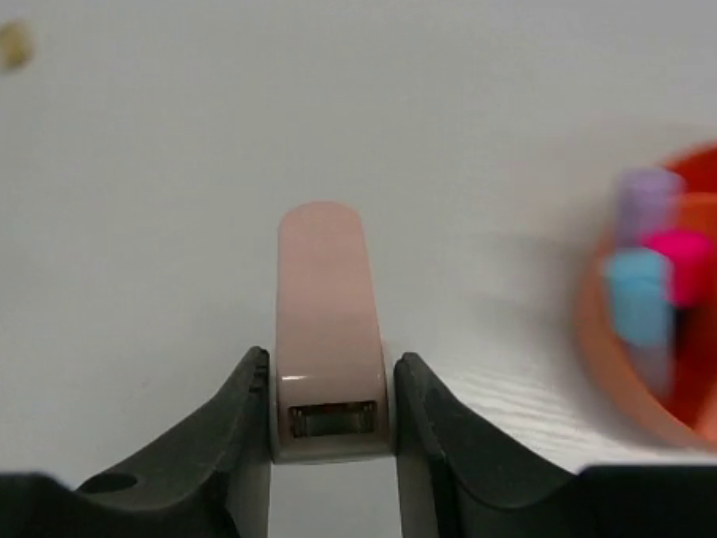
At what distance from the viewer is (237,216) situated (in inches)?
16.72

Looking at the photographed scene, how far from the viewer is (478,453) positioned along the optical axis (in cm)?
8.5

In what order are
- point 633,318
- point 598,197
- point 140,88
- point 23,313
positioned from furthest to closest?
point 140,88
point 23,313
point 598,197
point 633,318

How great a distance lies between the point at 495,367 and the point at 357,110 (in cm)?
19.6

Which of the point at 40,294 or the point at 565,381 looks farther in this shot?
the point at 40,294

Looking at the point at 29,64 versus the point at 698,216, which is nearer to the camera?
the point at 698,216

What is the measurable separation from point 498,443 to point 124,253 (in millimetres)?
388

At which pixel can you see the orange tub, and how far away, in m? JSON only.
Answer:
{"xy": [617, 359], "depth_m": 0.295}

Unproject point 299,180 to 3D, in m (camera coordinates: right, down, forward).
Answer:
(-0.041, -0.061, 0.425)

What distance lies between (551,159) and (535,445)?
0.588 feet

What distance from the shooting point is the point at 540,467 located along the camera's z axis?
0.258 feet

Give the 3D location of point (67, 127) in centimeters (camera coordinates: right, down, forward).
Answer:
(-21.9, -10.6, 46.1)

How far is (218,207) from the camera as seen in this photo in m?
0.428

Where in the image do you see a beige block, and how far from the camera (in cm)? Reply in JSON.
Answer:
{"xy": [13, 45], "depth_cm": 47.3}

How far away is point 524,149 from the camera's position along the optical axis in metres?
0.409

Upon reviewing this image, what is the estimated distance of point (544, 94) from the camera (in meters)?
0.416

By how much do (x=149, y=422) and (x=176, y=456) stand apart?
341mm

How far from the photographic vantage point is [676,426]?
0.286 m

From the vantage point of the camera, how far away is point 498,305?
0.387 m
